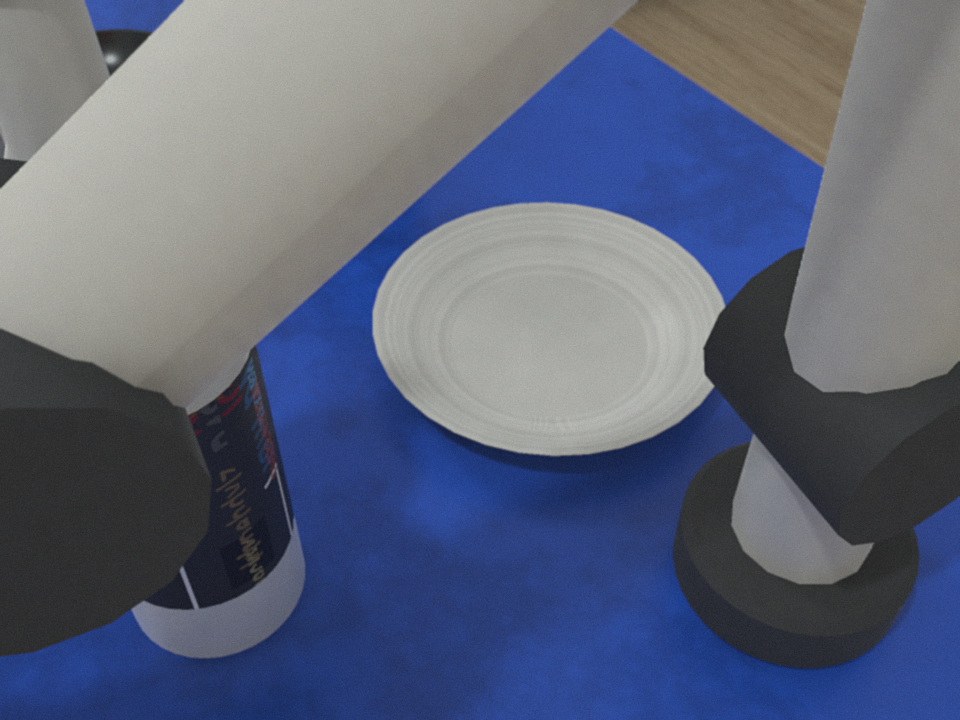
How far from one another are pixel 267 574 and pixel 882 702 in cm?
25.5

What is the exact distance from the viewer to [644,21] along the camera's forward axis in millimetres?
2523

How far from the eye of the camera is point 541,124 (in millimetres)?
707

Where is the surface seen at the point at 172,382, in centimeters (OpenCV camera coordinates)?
(-6.2, 0.5, 21.2)

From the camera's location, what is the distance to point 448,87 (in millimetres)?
187

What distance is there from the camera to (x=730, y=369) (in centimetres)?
38.6

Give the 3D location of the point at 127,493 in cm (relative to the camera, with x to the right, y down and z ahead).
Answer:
(-7.0, 2.7, 21.0)

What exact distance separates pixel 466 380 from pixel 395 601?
0.426 ft

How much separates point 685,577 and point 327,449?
0.183m

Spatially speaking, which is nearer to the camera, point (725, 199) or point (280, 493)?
point (280, 493)

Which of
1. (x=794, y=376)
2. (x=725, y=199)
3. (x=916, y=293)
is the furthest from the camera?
(x=725, y=199)

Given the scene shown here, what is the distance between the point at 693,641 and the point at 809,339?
6.46 inches

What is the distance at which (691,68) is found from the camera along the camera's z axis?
238.2 cm

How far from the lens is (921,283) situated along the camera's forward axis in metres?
0.304

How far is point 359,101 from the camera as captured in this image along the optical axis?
7.23 inches

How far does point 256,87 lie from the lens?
18.3 centimetres

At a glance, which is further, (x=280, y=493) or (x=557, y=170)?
(x=557, y=170)
